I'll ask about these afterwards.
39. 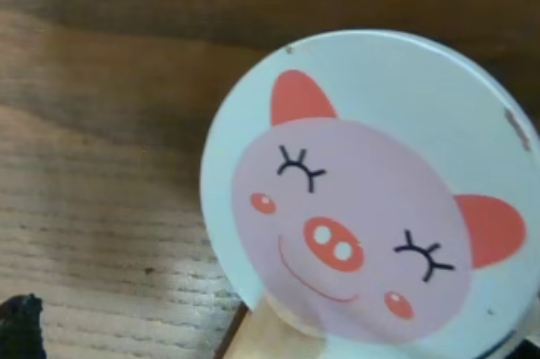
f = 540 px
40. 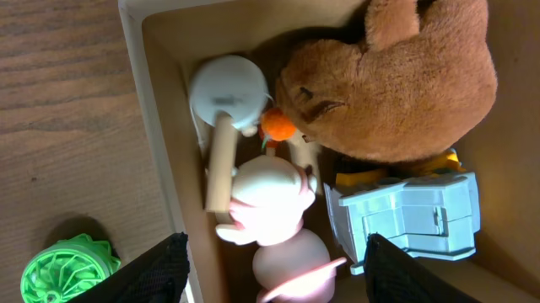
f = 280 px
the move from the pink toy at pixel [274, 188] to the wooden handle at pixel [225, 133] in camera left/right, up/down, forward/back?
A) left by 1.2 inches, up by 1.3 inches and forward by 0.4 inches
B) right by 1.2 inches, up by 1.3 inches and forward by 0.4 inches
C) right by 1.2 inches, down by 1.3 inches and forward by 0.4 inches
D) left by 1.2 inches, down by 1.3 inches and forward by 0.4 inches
A) left by 1.2 inches, up by 1.3 inches and forward by 0.4 inches

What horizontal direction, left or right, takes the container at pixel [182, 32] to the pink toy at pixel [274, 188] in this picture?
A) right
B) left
A) right

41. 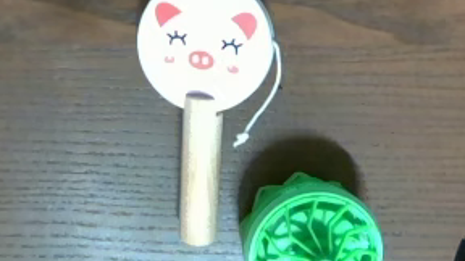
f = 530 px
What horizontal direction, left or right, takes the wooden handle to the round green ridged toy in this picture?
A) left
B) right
B) right

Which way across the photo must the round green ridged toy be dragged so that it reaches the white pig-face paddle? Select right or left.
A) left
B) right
A) left

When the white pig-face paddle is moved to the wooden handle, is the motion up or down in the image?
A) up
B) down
B) down

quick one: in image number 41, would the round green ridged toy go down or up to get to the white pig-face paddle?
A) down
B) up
B) up

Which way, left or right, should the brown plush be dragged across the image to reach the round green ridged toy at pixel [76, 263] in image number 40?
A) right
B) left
B) left

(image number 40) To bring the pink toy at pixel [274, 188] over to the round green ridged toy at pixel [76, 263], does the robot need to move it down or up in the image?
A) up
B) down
B) down

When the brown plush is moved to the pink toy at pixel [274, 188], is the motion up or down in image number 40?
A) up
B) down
B) down

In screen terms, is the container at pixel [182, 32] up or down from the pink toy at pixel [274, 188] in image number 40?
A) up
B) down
A) up

